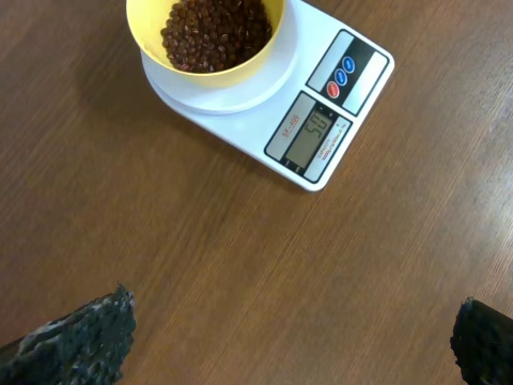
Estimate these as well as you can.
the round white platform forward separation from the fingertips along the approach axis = 9.2 in
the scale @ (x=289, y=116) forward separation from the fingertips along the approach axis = 9.4 in
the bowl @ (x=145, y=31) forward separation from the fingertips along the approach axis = 9.0 in
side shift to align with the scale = 0.4 in to the left
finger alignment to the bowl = 4.8 in to the left; 2.6 in up
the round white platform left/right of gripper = left
